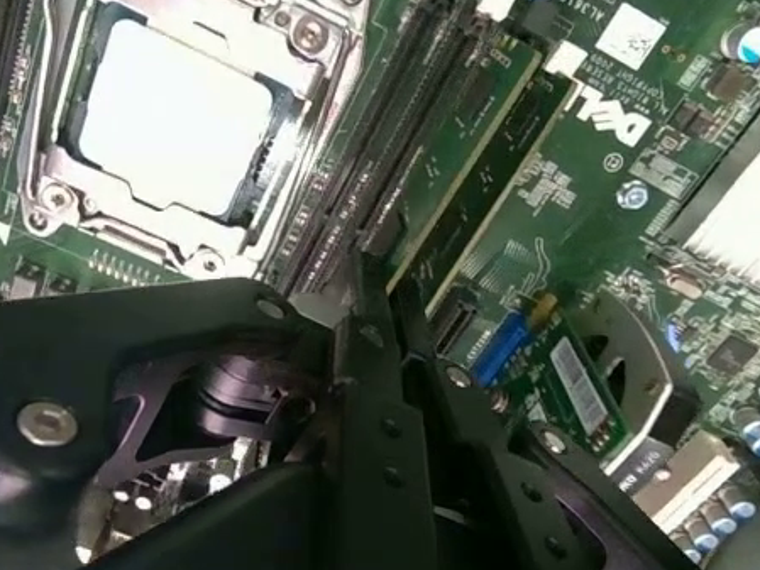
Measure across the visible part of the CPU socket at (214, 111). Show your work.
Physical size ≈ 7.6 cm
Endpoints: (43, 74), (327, 136)
Size in pixels = √((327 − 43)² + (136 − 74)²) = 291 px
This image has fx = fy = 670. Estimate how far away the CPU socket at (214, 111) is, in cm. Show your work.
Distance from the camera = focal length × physical size ÷ size in pixels = 670 × 7.6 ÷ 291 = 17.5 cm
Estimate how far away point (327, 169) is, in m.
0.184
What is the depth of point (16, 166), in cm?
18.9
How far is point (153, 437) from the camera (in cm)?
10.4
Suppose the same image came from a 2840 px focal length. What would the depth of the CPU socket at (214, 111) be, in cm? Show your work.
Distance from the camera = focal length × physical size ÷ size in pixels = 2840 × 7.6 ÷ 291 = 74.2 cm
